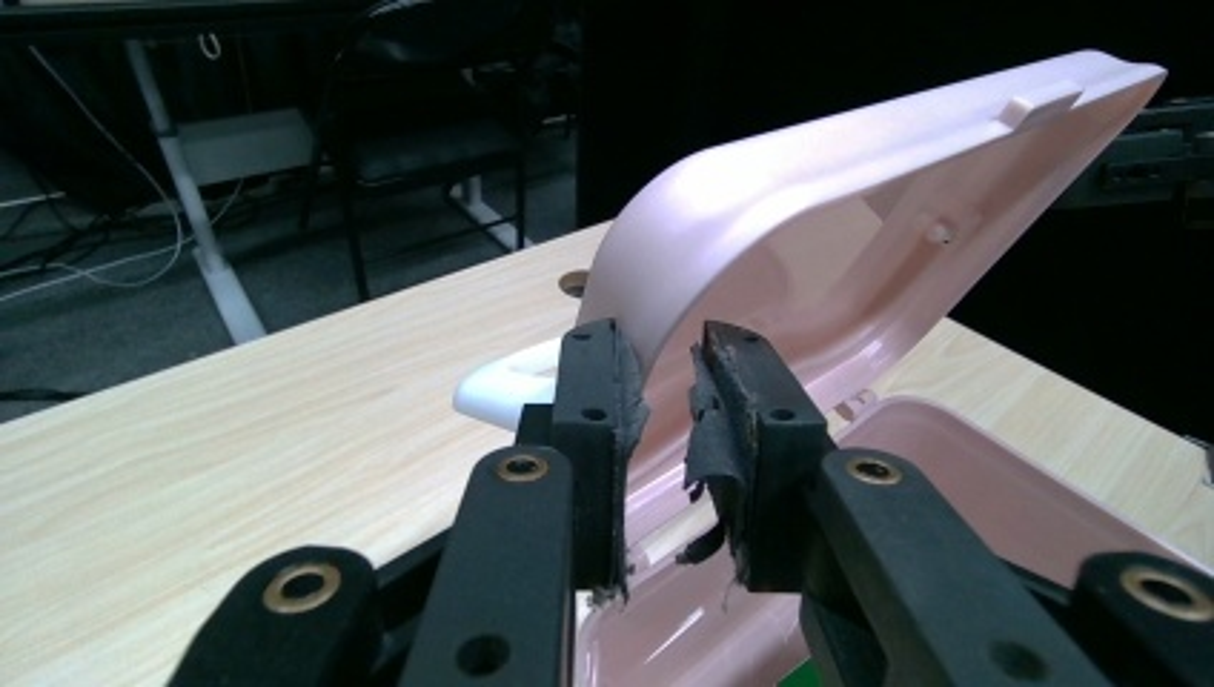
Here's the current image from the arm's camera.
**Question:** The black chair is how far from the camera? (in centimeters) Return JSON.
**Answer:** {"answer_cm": 137.9}

